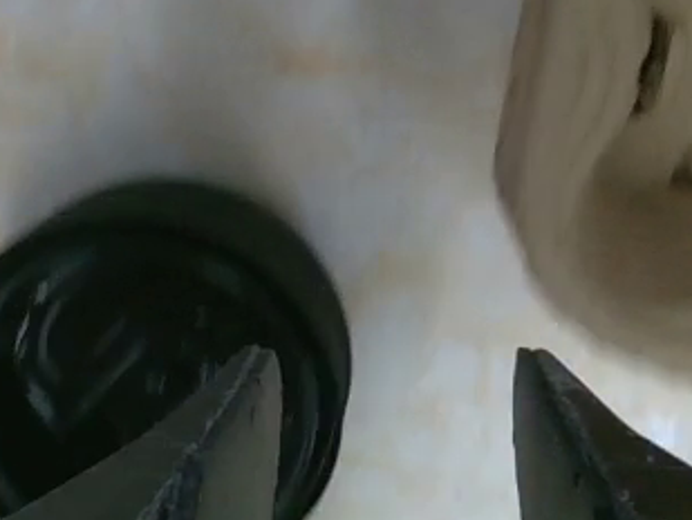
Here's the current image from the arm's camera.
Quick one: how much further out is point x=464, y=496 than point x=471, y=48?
1.6 in
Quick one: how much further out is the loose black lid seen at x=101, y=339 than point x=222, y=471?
4.6 in
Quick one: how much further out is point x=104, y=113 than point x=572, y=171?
2.9 in
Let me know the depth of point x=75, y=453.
9.1 in
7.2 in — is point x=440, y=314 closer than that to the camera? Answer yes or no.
No
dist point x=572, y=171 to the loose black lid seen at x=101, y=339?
4.4 in
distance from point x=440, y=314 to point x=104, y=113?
4.0 in
